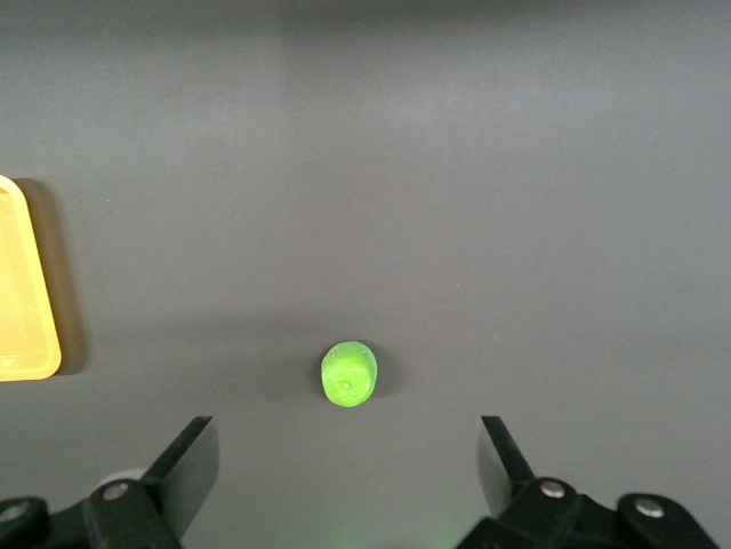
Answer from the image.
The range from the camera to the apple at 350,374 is 53.4 centimeters.
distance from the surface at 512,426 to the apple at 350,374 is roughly 25.3 centimeters
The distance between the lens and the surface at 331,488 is 64.1 centimeters.
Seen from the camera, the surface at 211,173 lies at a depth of 54.6 centimeters.
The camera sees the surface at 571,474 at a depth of 62.8 centimeters.
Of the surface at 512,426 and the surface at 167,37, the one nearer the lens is the surface at 167,37.
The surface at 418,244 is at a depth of 56.1 centimeters.
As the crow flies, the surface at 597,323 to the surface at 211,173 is 53.2 centimeters.
